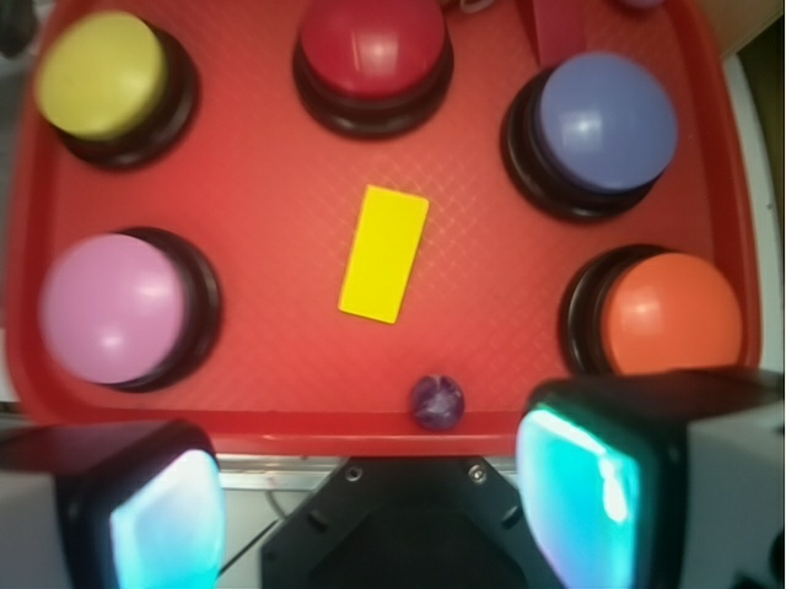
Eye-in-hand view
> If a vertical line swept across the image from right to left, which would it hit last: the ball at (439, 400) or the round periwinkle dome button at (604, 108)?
the ball
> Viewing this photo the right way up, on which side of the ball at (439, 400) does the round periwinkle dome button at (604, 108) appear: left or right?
right
